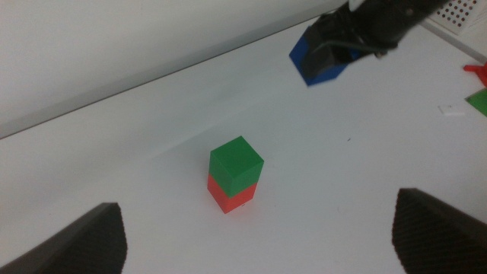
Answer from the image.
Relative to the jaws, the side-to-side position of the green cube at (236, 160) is 0.013 m left.
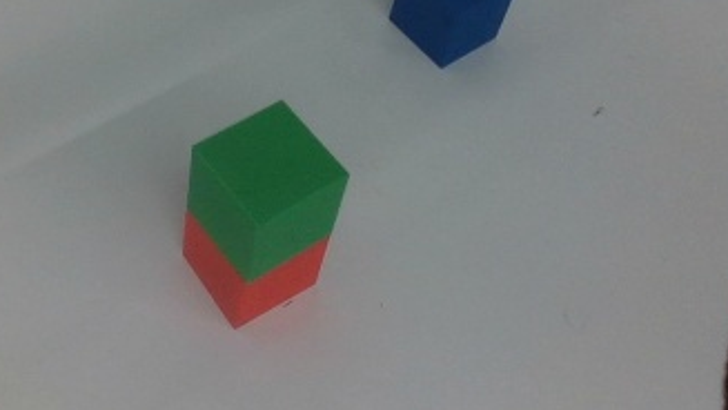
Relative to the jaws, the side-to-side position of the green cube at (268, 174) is 0.013 m left.
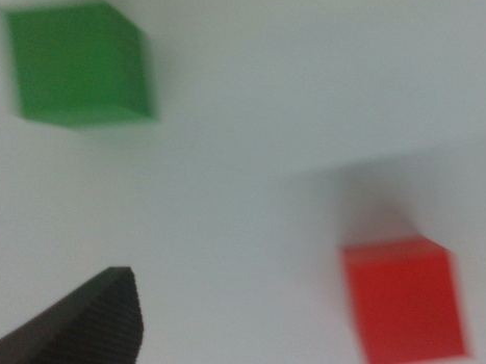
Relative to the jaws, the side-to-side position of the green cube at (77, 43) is 0.102 m left.
